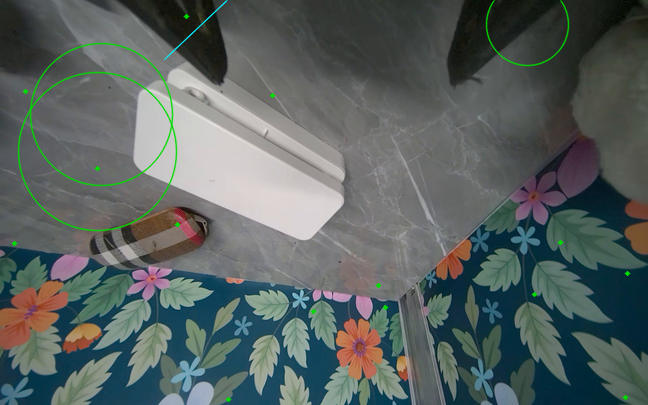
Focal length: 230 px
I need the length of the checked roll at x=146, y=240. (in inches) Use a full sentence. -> Judging from the image, the checked roll at x=146, y=240 is about 5.8 in long.
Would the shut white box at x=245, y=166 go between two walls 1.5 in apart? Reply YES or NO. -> NO.
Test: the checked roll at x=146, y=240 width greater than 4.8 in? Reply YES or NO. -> NO.
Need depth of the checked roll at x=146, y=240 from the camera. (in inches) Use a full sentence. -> The photo places the checked roll at x=146, y=240 at a depth of 10.1 in.
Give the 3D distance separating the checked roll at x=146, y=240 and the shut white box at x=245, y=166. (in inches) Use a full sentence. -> In the real scene, the checked roll at x=146, y=240 and the shut white box at x=245, y=166 are separated by 7.5 in, point to point.
